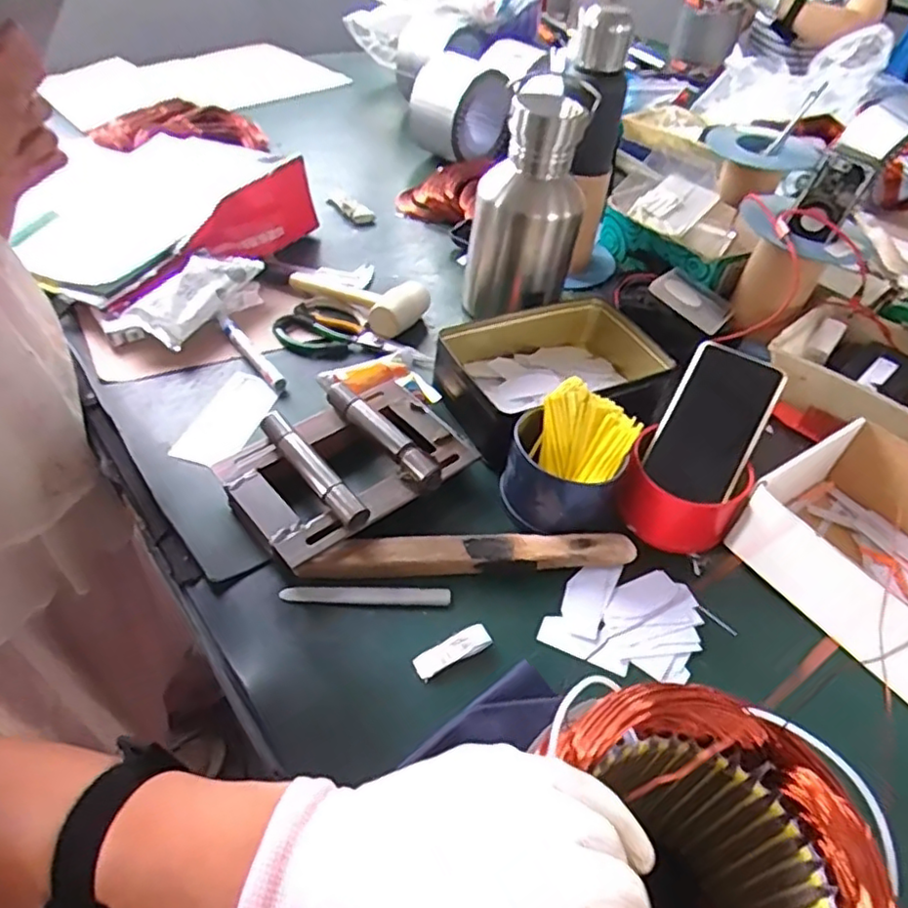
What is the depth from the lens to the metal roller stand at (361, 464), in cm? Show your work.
Edge pixels: (241, 524), (436, 414)
Actual size across the view: about 19.8 cm
Size in pixels = sqrt((436 - 241)^2 + (524 - 414)^2) = 224 px
Focal length: about 630 px
Distance from the camera = focal length * actual size / size in pixels = 630 * 19.8 / 224 = 55.7 cm
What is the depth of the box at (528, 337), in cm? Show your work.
Edge pixels: (447, 409), (652, 339)
Actual size across the view: about 23.0 cm
Size in pixels = sqrt((652 - 447)^2 + (409 - 339)^2) = 217 px
Distance from the camera = focal length * actual size / size in pixels = 630 * 23.0 / 217 = 66.8 cm
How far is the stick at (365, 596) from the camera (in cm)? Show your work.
Edge pixels: (279, 594), (451, 597)
Actual size across the view: about 13.6 cm
Size in pixels = sqrt((451 - 279)^2 + (597 - 594)^2) = 172 px
Distance from the camera = focal length * actual size / size in pixels = 630 * 13.6 / 172 = 49.8 cm
